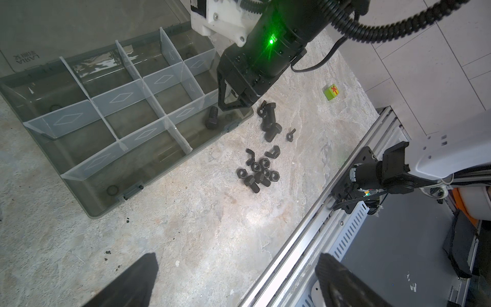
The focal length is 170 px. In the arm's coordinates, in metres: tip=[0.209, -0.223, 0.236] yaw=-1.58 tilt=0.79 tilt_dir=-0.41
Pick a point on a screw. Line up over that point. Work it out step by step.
Screw: pixel (212, 120)
Spot straight below the gripper: (190, 222)
Offset right in the picture: about 0.026 m
Offset up in the picture: about 0.175 m
Picture right, in the arm's axes = (cos(yaw), sin(yaw)) = (cos(-1.58), sin(-1.58)) = (-0.009, -1.000)
Picture up, in the arm's axes = (-sin(yaw), cos(yaw)) = (1.000, -0.009)
Move = offset right * picture right + offset up * picture up = 0.026 * (-0.009, -1.000) + 0.175 * (1.000, -0.009) = (0.175, -0.028) m
New position = tip + move = (0.209, -0.223) + (0.175, -0.028) = (0.384, -0.251) m
Distance to move = sqrt(0.175^2 + (-0.028)^2) = 0.177 m
Lined up before the move (within 0.02 m)? 0.177 >= 0.02, so no
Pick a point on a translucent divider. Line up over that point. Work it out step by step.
Translucent divider: pixel (74, 116)
Spot straight below the gripper: (190, 222)
Offset right in the picture: about -0.170 m
Offset up in the picture: about 0.138 m
Picture right, in the arm's axes = (cos(yaw), sin(yaw)) = (cos(-1.58), sin(-1.58)) = (-0.009, -1.000)
Picture up, in the arm's axes = (-sin(yaw), cos(yaw)) = (1.000, -0.009)
Move = offset right * picture right + offset up * picture up = -0.170 * (-0.009, -1.000) + 0.138 * (1.000, -0.009) = (0.140, 0.169) m
New position = tip + move = (0.209, -0.223) + (0.140, 0.169) = (0.349, -0.054) m
Distance to move = sqrt(0.140^2 + 0.169^2) = 0.219 m
Lined up before the move (within 0.02 m)? 0.219 >= 0.02, so no
